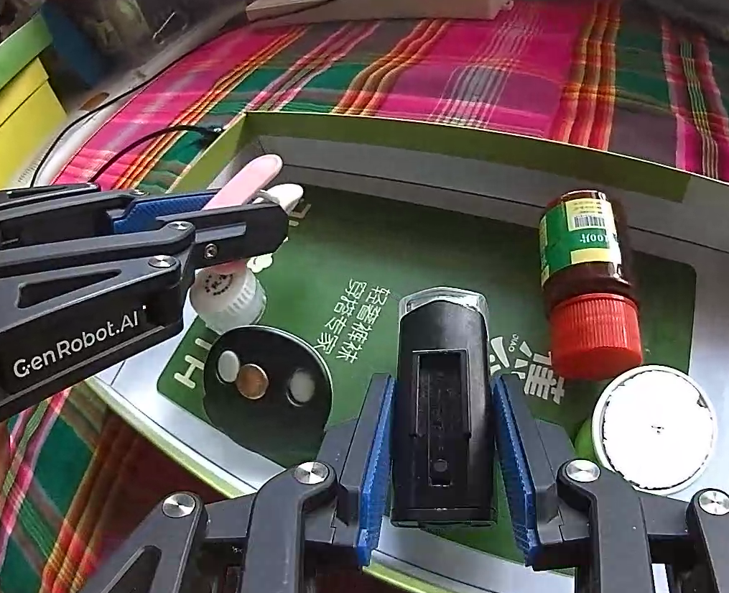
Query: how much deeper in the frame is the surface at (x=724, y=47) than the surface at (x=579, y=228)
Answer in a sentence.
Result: The surface at (x=724, y=47) is farther from the camera than the surface at (x=579, y=228) by 10.0 cm.
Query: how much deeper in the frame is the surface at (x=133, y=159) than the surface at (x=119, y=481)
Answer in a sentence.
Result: The surface at (x=133, y=159) is farther from the camera than the surface at (x=119, y=481) by 13.5 cm.
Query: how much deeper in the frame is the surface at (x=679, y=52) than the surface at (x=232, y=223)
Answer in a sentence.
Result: The surface at (x=679, y=52) is farther from the camera than the surface at (x=232, y=223) by 8.3 cm.
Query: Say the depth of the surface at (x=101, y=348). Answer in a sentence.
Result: The surface at (x=101, y=348) has a depth from the camera of 8.5 cm.
